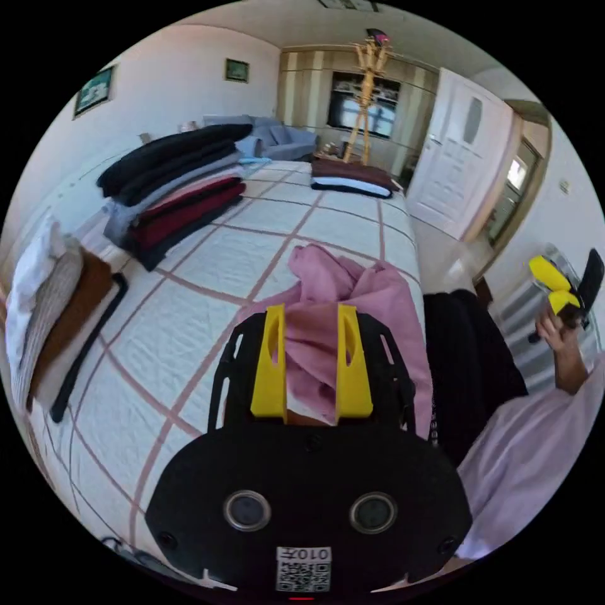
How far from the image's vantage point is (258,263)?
319mm

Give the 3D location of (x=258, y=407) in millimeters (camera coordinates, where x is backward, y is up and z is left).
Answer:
(-63, -39, 18)

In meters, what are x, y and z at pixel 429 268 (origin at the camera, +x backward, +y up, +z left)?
(-1.374, 0.376, -1.146)

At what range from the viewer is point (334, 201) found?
49.9 centimetres

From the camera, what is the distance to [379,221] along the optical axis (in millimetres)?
451

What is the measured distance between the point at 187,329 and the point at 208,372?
3.14 inches

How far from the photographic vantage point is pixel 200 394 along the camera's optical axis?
18.4cm

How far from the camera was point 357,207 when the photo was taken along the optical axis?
1.605ft

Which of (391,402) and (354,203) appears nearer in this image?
(391,402)

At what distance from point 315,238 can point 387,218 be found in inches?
11.35

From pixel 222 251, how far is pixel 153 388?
0.284 meters

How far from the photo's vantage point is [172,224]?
0.308m

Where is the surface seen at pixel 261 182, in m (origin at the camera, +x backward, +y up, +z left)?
(-0.600, 0.515, 0.178)

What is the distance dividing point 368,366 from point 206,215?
49.6 cm

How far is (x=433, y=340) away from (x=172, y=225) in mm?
623

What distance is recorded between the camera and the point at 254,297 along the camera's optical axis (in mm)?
272

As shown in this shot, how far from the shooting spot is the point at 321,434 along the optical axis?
4.9cm

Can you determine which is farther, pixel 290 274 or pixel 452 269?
pixel 452 269

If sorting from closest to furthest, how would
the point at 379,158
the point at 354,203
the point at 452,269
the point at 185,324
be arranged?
the point at 185,324 → the point at 354,203 → the point at 452,269 → the point at 379,158

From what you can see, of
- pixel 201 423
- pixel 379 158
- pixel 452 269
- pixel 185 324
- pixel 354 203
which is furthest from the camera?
pixel 379 158

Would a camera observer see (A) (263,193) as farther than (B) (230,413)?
Yes

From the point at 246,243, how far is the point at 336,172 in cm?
46.9

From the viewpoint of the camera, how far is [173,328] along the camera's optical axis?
9.15 inches
